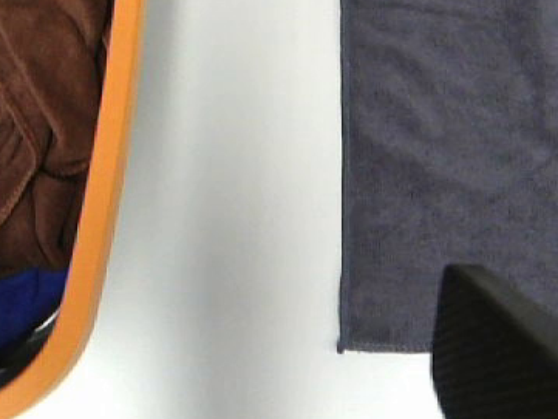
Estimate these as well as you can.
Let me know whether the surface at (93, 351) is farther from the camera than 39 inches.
No.
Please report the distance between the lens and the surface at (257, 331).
17.6 inches.
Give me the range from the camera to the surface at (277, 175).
18.2 inches.
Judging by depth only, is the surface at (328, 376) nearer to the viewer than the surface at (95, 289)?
No.
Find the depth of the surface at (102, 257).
10.1 inches.
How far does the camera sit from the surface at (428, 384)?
18.0 inches.
